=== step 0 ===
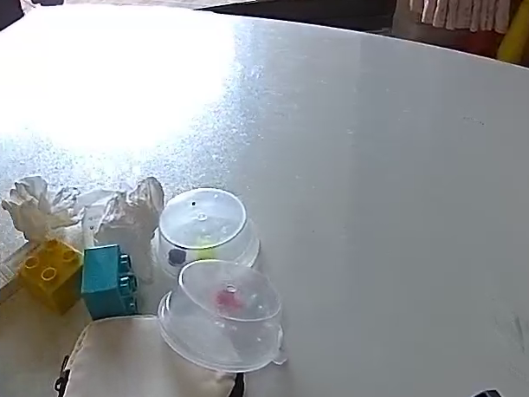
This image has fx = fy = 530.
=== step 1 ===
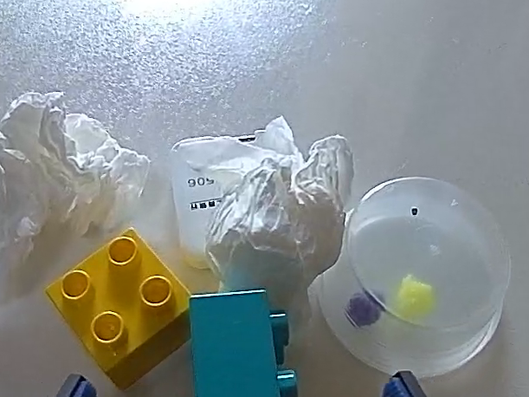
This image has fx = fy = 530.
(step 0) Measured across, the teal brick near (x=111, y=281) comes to 0.03 m.
